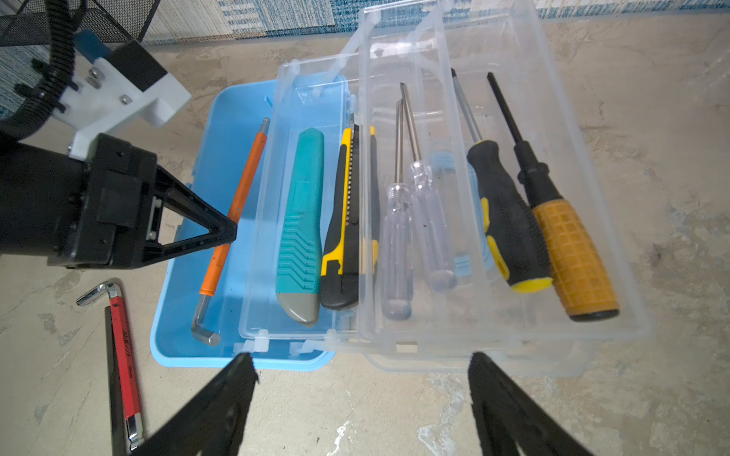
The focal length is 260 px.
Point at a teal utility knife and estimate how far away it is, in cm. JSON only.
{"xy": [300, 247], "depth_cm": 18.9}
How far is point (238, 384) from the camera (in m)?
0.083
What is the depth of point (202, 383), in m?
0.257
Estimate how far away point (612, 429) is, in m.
0.192
